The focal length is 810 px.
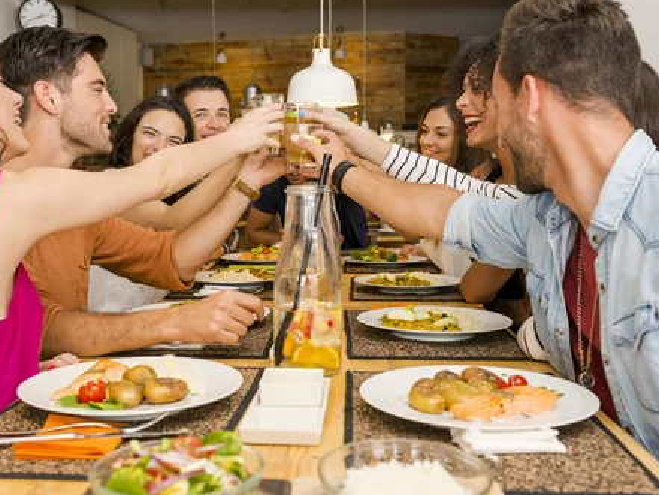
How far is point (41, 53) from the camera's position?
7.81 ft

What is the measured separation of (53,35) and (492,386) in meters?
1.75

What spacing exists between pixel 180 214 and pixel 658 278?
1.94 m

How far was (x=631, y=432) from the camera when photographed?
58.9 inches

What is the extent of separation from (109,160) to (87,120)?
1.60 m

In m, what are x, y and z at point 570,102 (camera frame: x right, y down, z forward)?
(0.46, -0.27, 1.56)

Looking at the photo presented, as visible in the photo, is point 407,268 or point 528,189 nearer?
point 528,189

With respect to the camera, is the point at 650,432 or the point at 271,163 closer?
the point at 650,432

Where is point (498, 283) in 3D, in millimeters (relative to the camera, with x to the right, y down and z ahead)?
(503, 107, 2438)

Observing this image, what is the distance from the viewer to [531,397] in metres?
1.31

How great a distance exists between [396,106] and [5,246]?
9866mm

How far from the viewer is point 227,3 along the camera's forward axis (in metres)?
8.99

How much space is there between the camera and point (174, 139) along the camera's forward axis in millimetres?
3662

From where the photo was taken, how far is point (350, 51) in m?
10.8

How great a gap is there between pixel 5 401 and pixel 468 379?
0.90 m

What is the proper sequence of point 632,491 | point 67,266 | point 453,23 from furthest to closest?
point 453,23 → point 67,266 → point 632,491

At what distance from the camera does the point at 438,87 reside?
444 inches

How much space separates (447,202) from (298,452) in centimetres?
107

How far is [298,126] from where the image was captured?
7.52 feet

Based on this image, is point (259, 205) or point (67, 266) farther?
point (259, 205)

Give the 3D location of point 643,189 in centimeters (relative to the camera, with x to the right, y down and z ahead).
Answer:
(56, -10, 148)

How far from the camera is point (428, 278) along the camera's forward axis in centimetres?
288

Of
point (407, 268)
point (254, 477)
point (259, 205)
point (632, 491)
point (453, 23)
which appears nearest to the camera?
point (254, 477)
